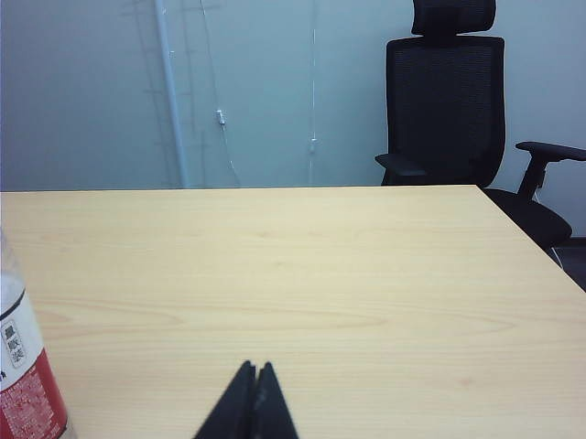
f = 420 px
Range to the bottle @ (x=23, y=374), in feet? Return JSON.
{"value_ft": 0.7}

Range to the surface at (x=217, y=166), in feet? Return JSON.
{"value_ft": 6.4}

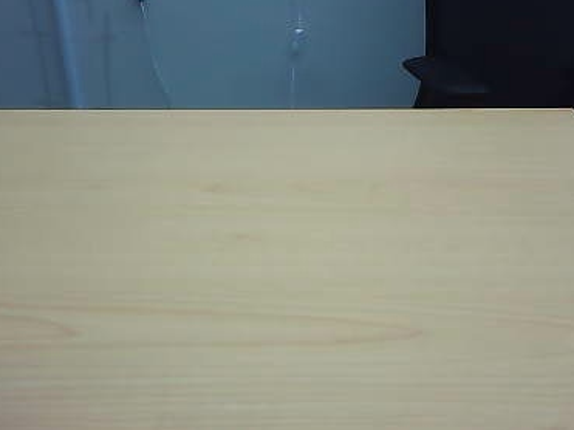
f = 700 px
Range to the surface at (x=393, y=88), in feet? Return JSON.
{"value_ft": 6.2}

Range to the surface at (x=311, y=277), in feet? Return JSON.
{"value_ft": 1.4}

